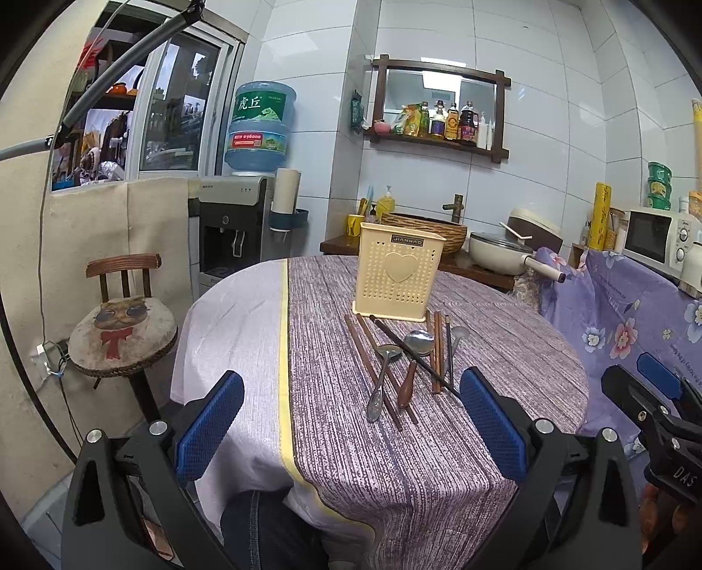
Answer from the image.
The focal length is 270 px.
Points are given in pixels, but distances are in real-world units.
The spot at (500, 162) lies at a distance from the spot at (465, 146) of about 22.9 centimetres.
The straight-line distance between the spot at (406, 207) and the spot at (349, 144) is 45.5 centimetres.
The camera sees the spot at (502, 285) at a depth of 91.8 centimetres.
The image puts the spot at (500, 162) at a depth of 113.9 centimetres.
From where the picture was taken, the spot at (406, 207) is about 137.8 centimetres away.
In this image, the depth of the spot at (283, 324) is roughly 40.4 centimetres.
The spot at (502, 285) and the spot at (283, 324) sit about 85.8 centimetres from each other.
For the spot at (279, 321) versus the spot at (465, 146), the deeper object is the spot at (465, 146).
